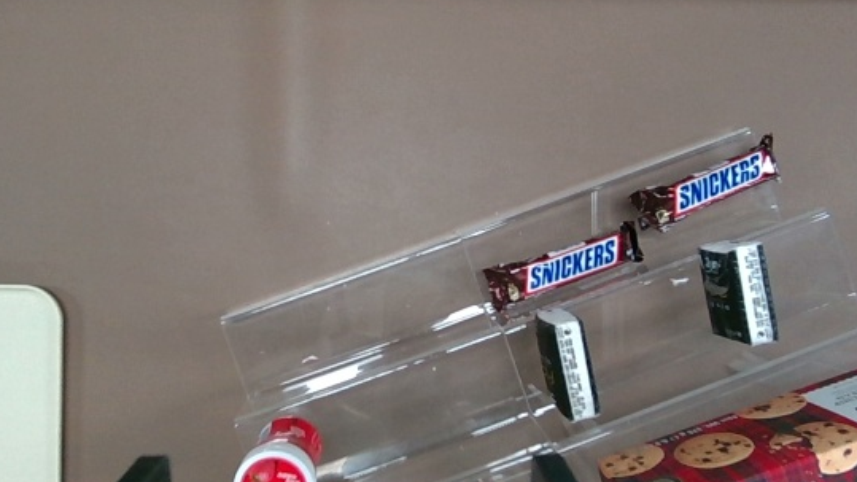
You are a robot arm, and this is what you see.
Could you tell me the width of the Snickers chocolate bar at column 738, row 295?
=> Approximately 44 millimetres
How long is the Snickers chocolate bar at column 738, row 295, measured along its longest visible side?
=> Approximately 74 millimetres
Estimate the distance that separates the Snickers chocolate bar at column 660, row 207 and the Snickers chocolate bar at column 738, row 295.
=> Approximately 106 millimetres
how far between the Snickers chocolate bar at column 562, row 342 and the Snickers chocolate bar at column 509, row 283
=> Approximately 76 millimetres
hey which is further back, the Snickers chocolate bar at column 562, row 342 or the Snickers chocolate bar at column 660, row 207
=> The Snickers chocolate bar at column 660, row 207
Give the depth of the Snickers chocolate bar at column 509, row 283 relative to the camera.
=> Approximately 496 millimetres
